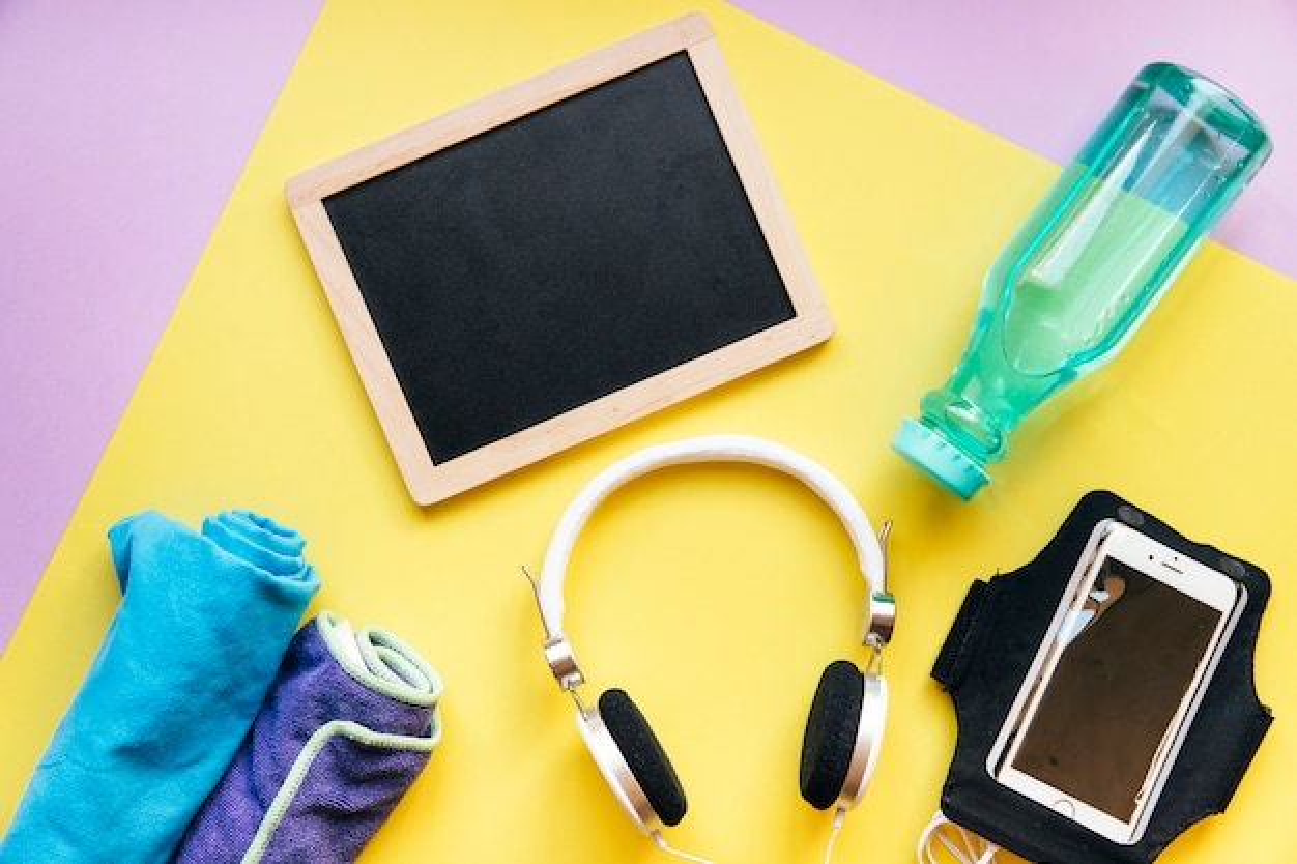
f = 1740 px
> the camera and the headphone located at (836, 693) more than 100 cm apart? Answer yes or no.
No
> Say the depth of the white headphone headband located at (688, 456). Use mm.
Its depth is about 809 mm.
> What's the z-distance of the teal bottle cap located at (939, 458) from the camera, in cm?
I'd estimate 79.3 cm.
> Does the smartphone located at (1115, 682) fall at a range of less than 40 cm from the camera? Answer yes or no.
No
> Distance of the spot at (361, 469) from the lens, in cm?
82.7 cm, roughly.
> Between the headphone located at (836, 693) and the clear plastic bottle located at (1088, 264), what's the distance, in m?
Roughly 0.235 m in a straight line.
